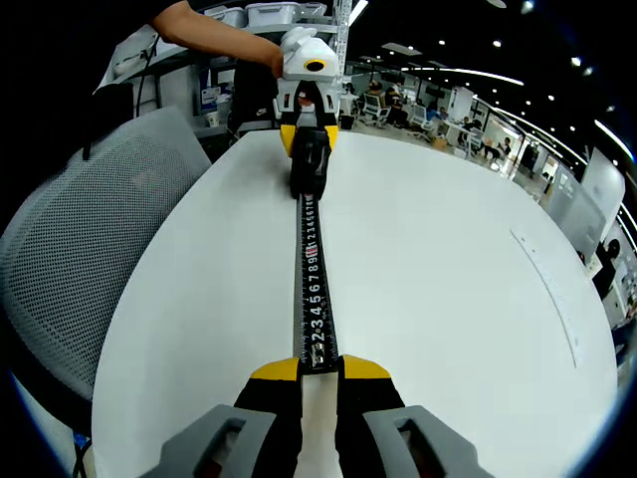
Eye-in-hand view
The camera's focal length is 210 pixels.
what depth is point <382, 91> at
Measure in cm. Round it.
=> 375
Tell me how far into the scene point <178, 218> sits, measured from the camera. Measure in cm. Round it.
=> 23
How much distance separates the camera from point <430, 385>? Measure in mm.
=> 119
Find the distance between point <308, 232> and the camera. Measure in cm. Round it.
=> 21
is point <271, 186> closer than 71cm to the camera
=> yes
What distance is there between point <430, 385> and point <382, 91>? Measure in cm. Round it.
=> 556
